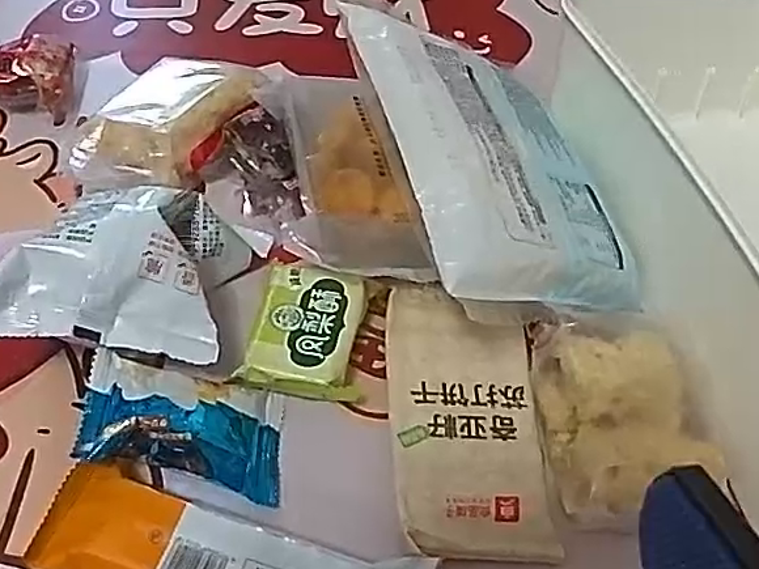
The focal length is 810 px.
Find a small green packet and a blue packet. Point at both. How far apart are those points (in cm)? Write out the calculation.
Small green packet: at (309, 317), depth ≈ 31.6 cm
Blue packet: at (141, 411), depth ≈ 26.3 cm
Offset in the image plane ≈ 6.3 cm
Depth offset = 31.6 − 26.3 = 5.3 cm
Straight-line distance = √(offset in the image plane² + depth offset²) = √(6.3² + 5.3²) = 8.2 cm
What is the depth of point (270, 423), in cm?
30.1
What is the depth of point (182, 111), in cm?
37.8
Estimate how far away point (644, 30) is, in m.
0.394
